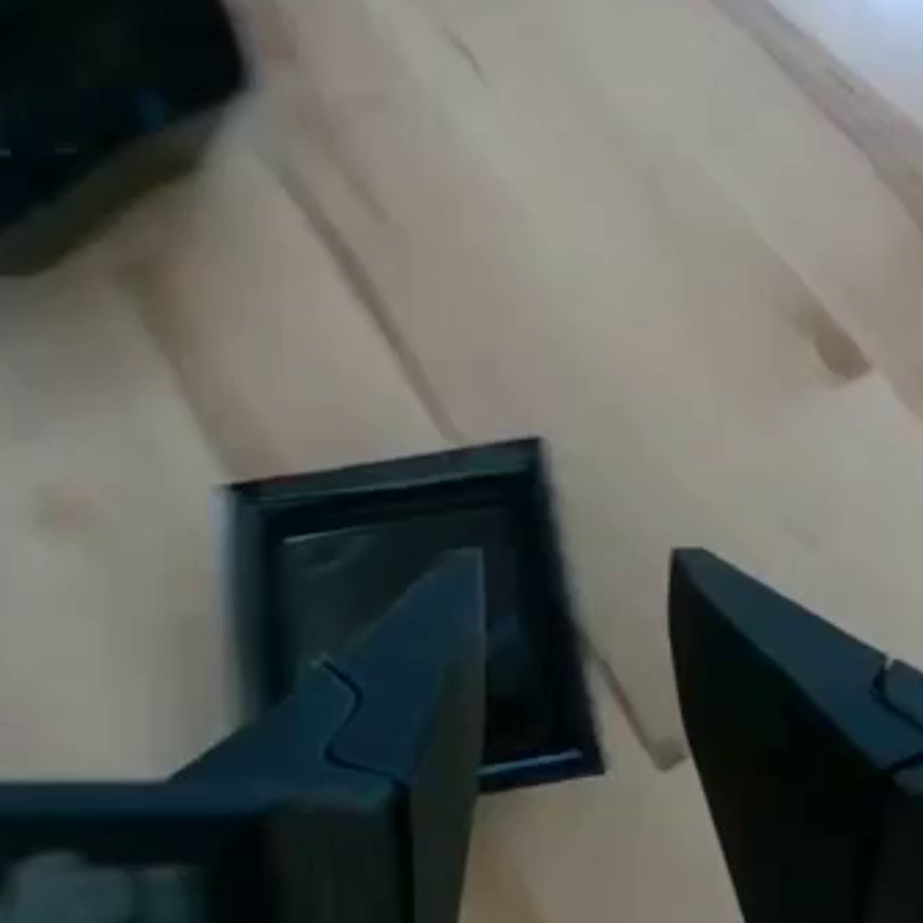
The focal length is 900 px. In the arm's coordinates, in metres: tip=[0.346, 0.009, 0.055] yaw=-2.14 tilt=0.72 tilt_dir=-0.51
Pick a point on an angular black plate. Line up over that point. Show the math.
Angular black plate: at (342, 531)
Spot straight below the gripper: (587, 663)
Error right in the picture ≈ -0.048 m
Error up in the picture ≈ 0.025 m
Picture right, in the arm's axes = (cos(yaw), sin(yaw)) = (cos(-2.14), sin(-2.14)) = (-0.539, -0.842)
Picture up, in the arm's axes = (-sin(yaw), cos(yaw)) = (0.842, -0.539)
Move = error right × picture right + error up × picture up = -0.048 × (-0.539, -0.842) + 0.025 × (0.842, -0.539) = (0.047, 0.027) m
New position = tip + move = (0.346, 0.009) + (0.047, 0.027) = (0.393, 0.036) m
Length of the move = √(0.047² + 0.027²) = 0.054 m
Lined up already (within 0.02 m)? 0.054 ≥ 0.02, so no
